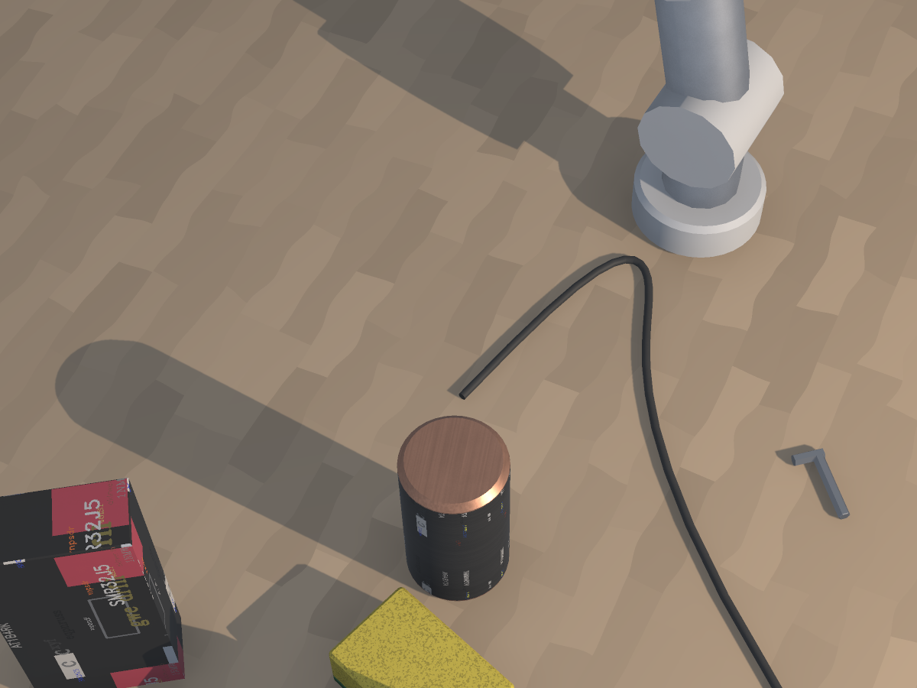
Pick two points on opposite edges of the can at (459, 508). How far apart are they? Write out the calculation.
Actual span ~ 6.4 cm
Endpoints: (401, 508), (509, 508)
Span in pixels = 509 - 401 = 108 px
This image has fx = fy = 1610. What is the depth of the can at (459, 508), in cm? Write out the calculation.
Distance = focal length * actual span / span in pixels = 1610 * 6.4 / 108 = 95.4 cm
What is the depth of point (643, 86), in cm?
126.9
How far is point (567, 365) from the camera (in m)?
1.120
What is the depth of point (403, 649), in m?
0.961
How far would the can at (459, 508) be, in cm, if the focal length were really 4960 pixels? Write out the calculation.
Distance = focal length * actual span / span in pixels = 4960 * 6.4 / 108 = 293.9 cm
